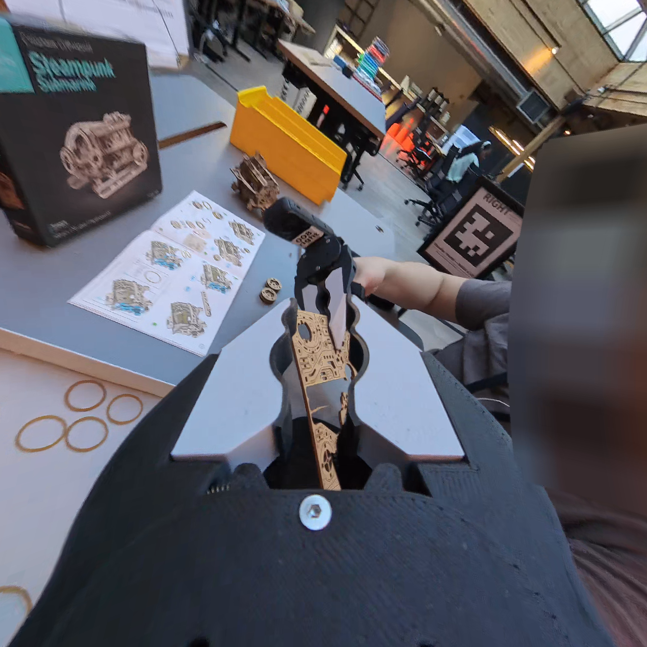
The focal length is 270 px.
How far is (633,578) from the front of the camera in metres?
0.230

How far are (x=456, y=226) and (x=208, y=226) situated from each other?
84.0 cm

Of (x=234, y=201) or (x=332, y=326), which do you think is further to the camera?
(x=234, y=201)

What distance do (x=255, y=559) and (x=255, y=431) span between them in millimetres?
27

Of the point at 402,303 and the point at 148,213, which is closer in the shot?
the point at 148,213

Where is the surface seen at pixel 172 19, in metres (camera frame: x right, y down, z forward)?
(-0.224, -0.451, 0.403)

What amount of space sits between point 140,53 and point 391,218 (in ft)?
12.072

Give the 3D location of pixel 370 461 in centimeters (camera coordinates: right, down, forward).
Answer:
(1.3, 3.7, 7.3)

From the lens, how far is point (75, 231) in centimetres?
31.0

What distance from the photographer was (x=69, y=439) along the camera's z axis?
0.221 m

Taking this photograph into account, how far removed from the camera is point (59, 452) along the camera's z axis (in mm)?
214

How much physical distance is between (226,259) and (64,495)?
1.066 feet

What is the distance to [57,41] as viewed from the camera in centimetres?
22.9

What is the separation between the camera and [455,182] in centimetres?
382.7

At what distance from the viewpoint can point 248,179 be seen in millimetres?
526

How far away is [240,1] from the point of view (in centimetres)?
348.0

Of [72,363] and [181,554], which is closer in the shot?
[181,554]

